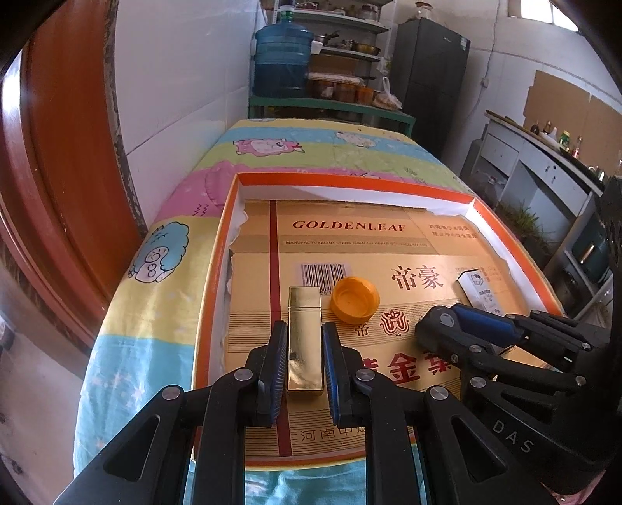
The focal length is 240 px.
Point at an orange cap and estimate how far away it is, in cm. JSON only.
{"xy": [355, 299], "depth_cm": 15.0}
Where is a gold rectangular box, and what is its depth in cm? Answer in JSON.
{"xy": [304, 342], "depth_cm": 11.6}
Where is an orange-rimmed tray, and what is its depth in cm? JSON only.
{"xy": [350, 183], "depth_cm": 23.7}
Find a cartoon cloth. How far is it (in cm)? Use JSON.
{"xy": [156, 280], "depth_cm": 15.8}
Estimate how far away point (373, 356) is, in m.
0.14
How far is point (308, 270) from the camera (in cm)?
17.0
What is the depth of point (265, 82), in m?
0.86
